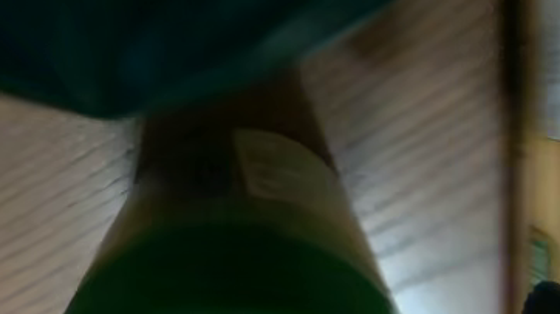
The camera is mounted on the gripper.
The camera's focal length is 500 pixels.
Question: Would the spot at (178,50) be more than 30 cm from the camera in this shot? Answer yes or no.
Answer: no

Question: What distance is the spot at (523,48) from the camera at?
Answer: 13 cm

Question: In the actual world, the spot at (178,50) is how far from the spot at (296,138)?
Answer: 4 cm

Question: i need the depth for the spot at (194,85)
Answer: 14 cm

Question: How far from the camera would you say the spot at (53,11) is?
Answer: 13 cm

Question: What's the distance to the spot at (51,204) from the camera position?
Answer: 15 cm

